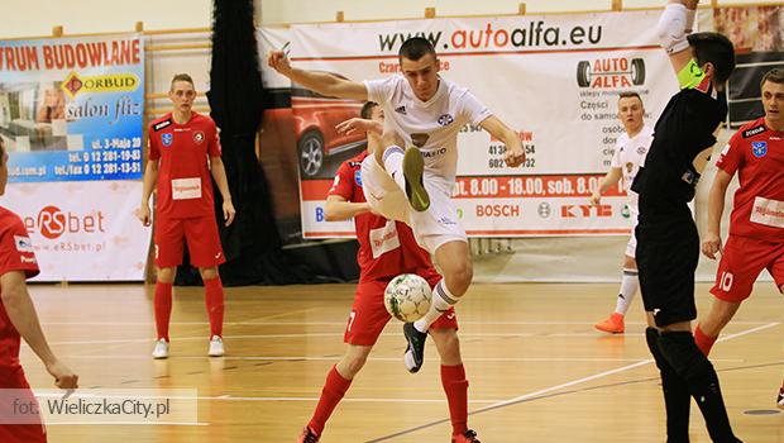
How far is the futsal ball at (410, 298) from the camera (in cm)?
1050.3
